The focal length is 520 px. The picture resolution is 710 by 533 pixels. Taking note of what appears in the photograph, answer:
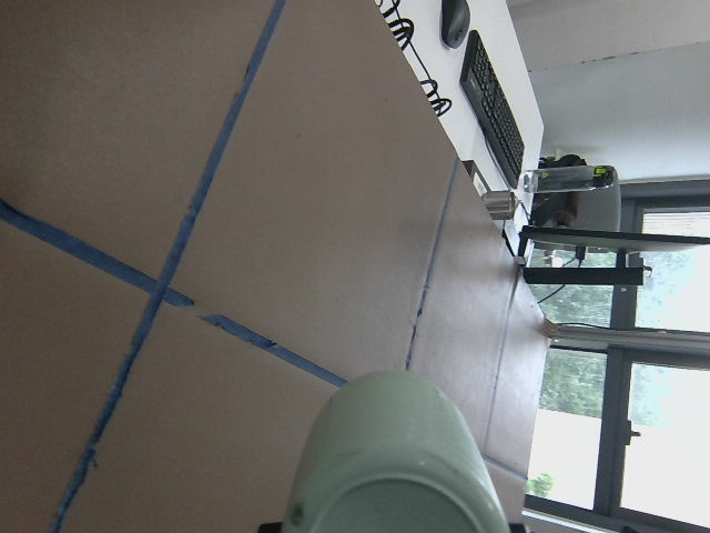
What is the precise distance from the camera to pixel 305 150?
1.585 feet

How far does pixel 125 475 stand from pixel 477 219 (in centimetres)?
70.1

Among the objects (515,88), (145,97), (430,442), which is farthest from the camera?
(515,88)

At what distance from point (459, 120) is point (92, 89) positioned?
0.832 m

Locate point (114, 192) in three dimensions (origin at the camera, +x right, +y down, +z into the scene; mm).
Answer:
(-150, -48, 323)

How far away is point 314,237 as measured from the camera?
499 mm

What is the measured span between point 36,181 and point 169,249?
0.095m

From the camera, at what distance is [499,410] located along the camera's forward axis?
1.042m

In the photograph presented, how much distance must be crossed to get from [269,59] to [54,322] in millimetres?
272

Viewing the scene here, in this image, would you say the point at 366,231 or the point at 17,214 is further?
the point at 366,231

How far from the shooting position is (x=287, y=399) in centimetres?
47.1

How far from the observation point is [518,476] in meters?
1.182

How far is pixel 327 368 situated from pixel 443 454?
39.6 cm

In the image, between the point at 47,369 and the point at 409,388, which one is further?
the point at 47,369

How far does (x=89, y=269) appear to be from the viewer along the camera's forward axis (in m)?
0.310

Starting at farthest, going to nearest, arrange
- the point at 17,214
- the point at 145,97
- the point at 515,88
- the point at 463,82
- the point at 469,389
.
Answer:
the point at 515,88 > the point at 463,82 > the point at 469,389 > the point at 145,97 > the point at 17,214

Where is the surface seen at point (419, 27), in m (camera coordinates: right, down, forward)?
(0.108, -0.408, 0.869)

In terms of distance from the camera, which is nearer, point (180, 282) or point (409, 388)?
point (409, 388)

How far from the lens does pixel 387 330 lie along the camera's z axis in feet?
2.068

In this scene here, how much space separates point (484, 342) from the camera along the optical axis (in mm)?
948

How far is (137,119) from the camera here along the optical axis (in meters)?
0.335

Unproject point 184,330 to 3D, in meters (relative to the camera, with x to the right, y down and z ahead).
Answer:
(-0.123, 0.044, 0.371)

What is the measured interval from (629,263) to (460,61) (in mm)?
586
